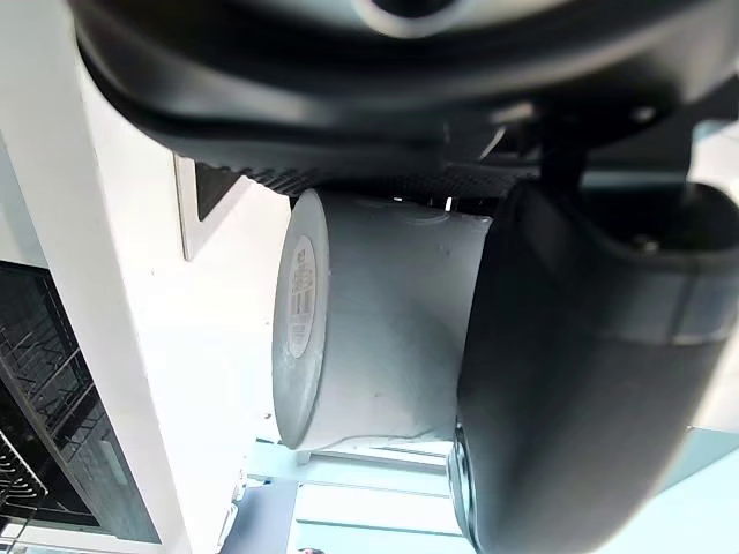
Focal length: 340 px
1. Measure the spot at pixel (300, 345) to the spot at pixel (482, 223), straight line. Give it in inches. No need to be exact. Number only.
2
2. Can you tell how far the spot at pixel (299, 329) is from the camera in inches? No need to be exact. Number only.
3
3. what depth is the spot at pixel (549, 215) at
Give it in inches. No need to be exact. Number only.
2
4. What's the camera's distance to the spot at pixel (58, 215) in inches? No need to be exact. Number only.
6
